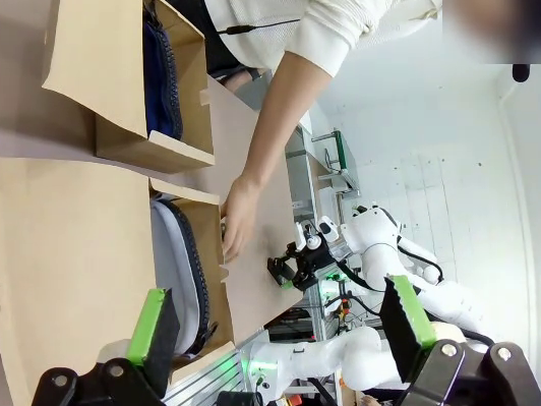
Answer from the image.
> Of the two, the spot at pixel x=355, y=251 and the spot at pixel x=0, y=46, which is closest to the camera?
the spot at pixel x=0, y=46
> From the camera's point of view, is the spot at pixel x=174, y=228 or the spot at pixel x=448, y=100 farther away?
the spot at pixel x=448, y=100
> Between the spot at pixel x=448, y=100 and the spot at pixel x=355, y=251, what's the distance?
316.6cm
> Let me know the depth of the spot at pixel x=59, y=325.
26.3cm
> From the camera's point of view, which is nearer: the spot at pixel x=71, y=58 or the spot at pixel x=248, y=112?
the spot at pixel x=71, y=58
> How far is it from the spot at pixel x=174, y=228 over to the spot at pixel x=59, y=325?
20.9cm
